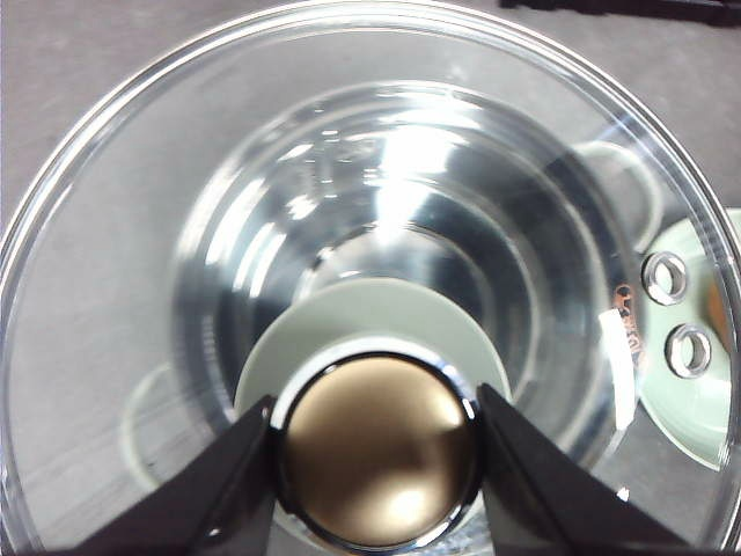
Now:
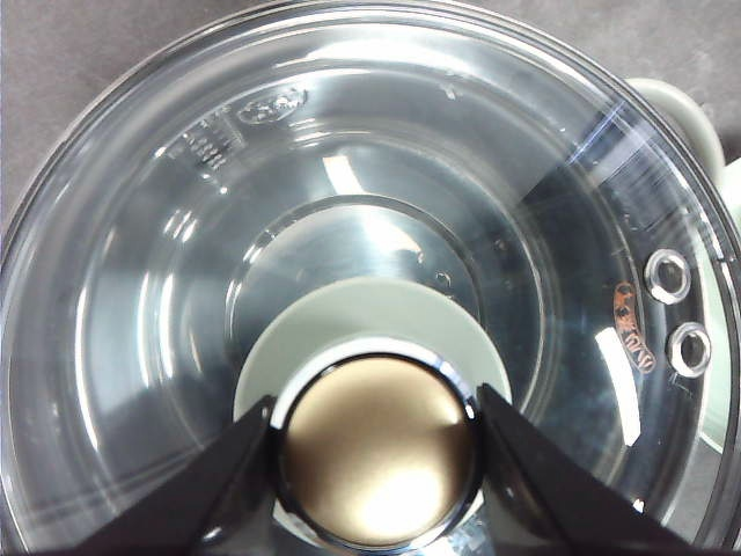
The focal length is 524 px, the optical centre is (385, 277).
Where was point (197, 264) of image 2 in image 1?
[288, 256]
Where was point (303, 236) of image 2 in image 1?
[362, 246]
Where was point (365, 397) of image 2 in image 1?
moved
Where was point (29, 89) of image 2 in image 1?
[166, 139]
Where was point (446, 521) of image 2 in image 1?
on the gripper
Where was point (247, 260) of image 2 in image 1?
[320, 259]
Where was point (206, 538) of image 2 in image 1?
on the gripper
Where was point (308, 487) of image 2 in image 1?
on the gripper
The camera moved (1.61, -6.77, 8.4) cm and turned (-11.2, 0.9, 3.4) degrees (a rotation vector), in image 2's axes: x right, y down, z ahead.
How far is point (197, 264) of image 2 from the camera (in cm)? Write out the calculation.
Same point in image 1: (288, 256)
Lens distortion: small
Without the rotation = (288, 256) rotated by (11.2, -0.9, -3.4) degrees = (273, 157)
Disparity in y = 157 − 264 = -107 px
Pixels from centre = 157 − 277 = -120 px
Depth = (focal length × move down − pixels from centre × move ahead) ÷ disparity = (524 × (-6.77) − (-120) × 8.4) ÷ (-107) = (-3547.48 − (-1008)) ÷ (-107) = -2539.48 ÷ (-107) = 23.7 cm
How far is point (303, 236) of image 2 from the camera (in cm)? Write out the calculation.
Same point in image 1: (362, 246)
Lens distortion: small
Without the rotation = (362, 246) rotated by (11.2, -0.9, -3.4) degrees = (348, 142)
Disparity in y = 142 − 236 = -94 px
Pixels from centre = 142 − 277 = -135 px
Depth = (focal length × move down − pixels from centre × move ahead) ÷ disparity = (524 × (-6.77) − (-135) × 8.4) ÷ (-94) = (-3547.48 − (-1134)) ÷ (-94) = -2413.48 ÷ (-94) = 25.7 cm
